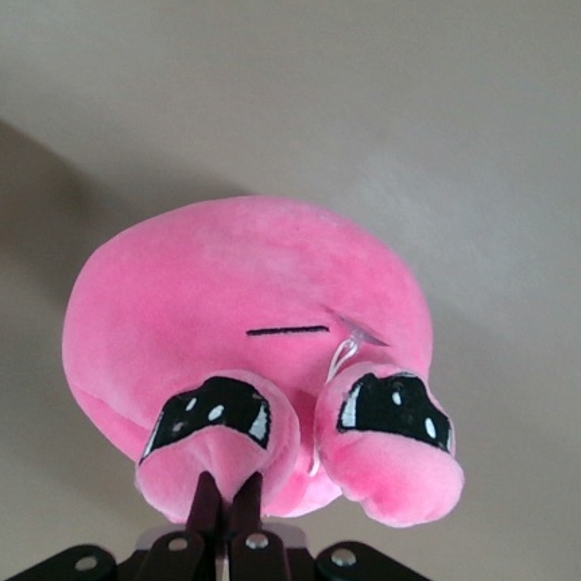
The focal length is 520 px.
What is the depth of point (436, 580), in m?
0.499
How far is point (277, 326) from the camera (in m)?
0.227
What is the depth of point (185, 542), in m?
0.118
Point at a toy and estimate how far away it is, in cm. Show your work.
Pixel: (248, 334)
Edges: (63, 355), (428, 364)
Apparent size = √((428 - 63)² + (364 - 355)²) = 365 px
Real size ≈ 17.5 cm
Depth = focal length × real size / apparent size = 520 × 17.5 / 365 = 24.9 cm
